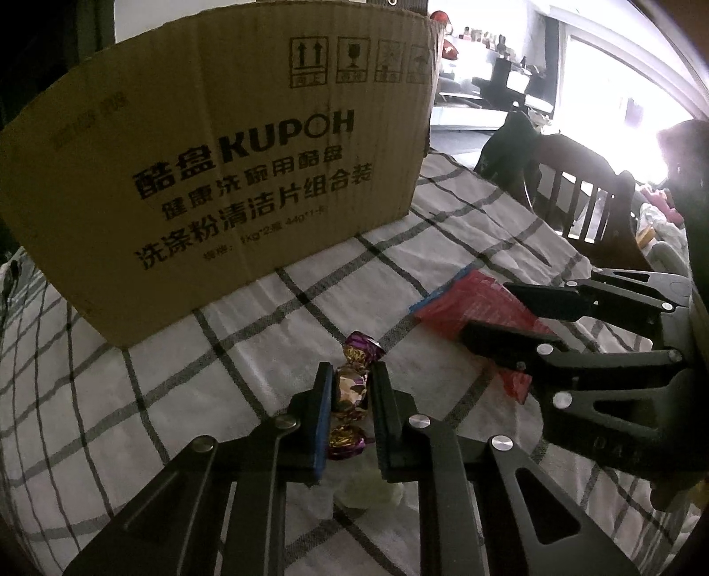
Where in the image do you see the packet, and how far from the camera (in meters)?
[470, 306], 0.138 meters

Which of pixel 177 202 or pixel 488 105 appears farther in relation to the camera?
pixel 488 105

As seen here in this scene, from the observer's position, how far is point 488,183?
24.5cm

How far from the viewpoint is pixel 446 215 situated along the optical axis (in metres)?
0.21

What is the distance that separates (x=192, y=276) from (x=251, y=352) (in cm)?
5.2

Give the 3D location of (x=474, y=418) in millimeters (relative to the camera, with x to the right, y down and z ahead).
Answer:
(61, 58, 117)

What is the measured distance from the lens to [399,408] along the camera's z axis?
87mm

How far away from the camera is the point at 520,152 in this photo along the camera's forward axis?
0.28m

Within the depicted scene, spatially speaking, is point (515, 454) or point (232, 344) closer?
point (515, 454)

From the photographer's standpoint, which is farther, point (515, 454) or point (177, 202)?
point (177, 202)

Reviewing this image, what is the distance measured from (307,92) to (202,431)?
161 mm

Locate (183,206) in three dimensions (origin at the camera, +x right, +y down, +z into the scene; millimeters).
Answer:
(-72, -41, 96)

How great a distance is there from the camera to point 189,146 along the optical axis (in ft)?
0.26

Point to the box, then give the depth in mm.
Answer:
(213, 169), 92 mm

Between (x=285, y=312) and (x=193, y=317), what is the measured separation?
58mm

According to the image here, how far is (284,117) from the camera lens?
0.302 feet

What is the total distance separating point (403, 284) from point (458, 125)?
9.351 ft

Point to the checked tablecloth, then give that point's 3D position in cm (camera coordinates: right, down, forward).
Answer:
(177, 399), at (-9.1, 5.1, 11.5)

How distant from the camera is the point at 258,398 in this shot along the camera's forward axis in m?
0.12

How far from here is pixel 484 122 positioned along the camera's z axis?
2.30 meters
